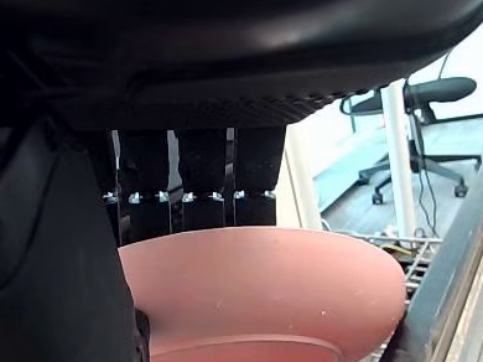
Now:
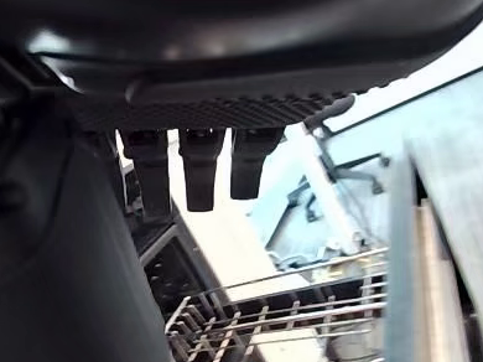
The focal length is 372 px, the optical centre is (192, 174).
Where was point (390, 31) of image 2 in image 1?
on the gripper
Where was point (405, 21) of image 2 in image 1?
on the gripper
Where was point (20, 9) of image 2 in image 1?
on the gripper
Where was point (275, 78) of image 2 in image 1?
on the gripper
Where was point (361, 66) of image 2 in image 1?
on the gripper
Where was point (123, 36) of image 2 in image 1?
on the gripper
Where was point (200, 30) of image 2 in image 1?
on the gripper
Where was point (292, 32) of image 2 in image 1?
on the gripper
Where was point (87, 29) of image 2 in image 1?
on the gripper
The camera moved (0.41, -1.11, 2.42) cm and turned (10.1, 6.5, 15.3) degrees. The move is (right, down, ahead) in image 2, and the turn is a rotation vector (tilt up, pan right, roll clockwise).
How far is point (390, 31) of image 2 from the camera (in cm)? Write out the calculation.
In image 1: it moves with the camera, so can't triangulate
Depth ~ 5.4 cm
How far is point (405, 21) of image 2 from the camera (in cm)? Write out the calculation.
In image 1: it moves with the camera, so can't triangulate
Depth ~ 5.3 cm
